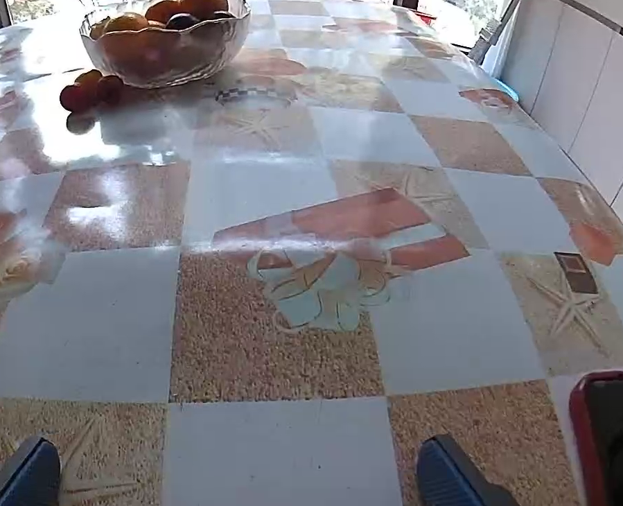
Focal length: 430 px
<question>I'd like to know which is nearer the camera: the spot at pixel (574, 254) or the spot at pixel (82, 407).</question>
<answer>The spot at pixel (82, 407) is closer.</answer>
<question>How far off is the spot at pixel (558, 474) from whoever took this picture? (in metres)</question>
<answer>Close to 0.111 m.</answer>
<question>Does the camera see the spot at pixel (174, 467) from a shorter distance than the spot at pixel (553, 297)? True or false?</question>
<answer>True.</answer>
